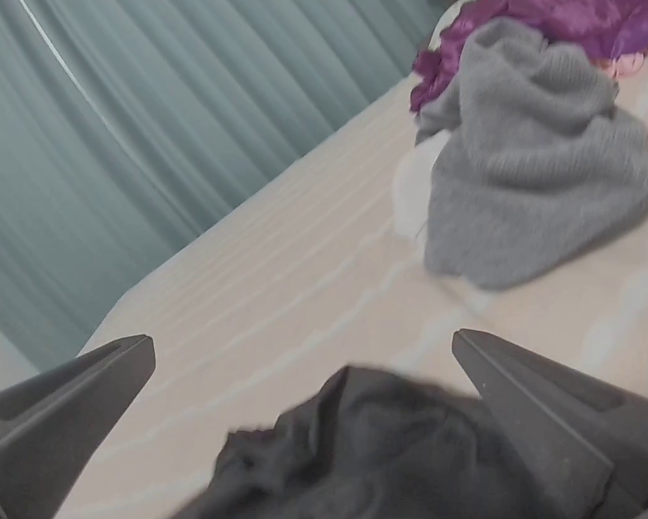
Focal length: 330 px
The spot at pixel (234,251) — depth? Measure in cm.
65.8
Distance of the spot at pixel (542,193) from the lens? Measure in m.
0.163
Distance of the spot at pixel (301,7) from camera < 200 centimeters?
Yes
